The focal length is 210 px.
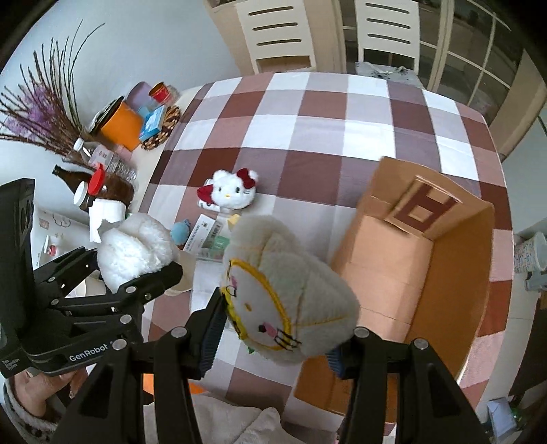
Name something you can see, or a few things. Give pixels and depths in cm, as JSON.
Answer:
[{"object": "cream plush", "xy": [291, 301], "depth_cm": 7.6}]

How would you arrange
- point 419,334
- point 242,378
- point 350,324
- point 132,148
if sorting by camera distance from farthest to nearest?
point 132,148 > point 242,378 > point 419,334 > point 350,324

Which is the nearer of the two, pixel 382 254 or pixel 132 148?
pixel 382 254

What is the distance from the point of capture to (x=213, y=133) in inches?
15.41

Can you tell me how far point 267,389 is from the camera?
0.276 m

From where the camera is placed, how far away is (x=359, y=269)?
0.894 feet

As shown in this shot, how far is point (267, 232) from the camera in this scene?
3.50 inches

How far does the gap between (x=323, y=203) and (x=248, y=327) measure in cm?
28.4

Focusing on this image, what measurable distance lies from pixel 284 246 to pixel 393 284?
25.2 cm

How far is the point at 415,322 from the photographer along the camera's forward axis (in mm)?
228

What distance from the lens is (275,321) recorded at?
0.080 metres

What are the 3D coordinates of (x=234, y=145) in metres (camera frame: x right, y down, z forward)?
(-0.073, -0.173, 0.380)

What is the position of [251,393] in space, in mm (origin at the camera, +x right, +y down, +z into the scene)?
(-35, 268, 274)

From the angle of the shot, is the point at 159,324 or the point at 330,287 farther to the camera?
the point at 159,324

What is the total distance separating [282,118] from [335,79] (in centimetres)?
20.4

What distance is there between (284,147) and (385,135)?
218 mm

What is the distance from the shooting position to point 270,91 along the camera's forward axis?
1.326 ft

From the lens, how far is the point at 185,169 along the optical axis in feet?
1.248
